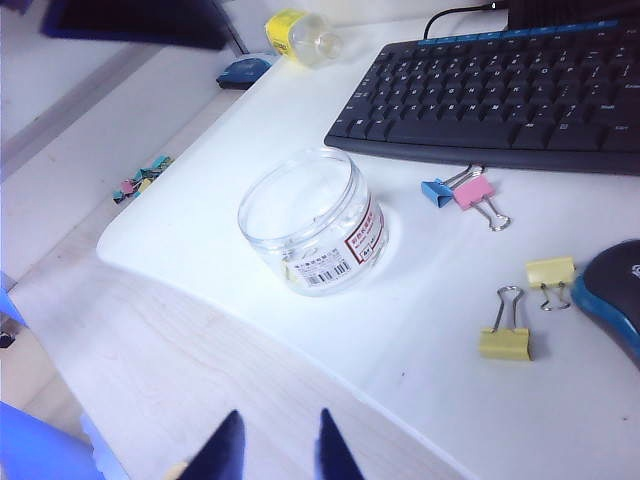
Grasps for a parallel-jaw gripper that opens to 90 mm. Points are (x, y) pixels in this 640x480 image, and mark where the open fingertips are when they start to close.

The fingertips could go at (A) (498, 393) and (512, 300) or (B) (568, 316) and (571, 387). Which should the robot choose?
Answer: A

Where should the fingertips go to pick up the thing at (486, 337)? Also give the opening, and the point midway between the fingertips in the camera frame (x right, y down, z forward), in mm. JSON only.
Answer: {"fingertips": [[502, 372], [510, 318]], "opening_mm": 34, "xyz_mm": [101, 59, 256]}

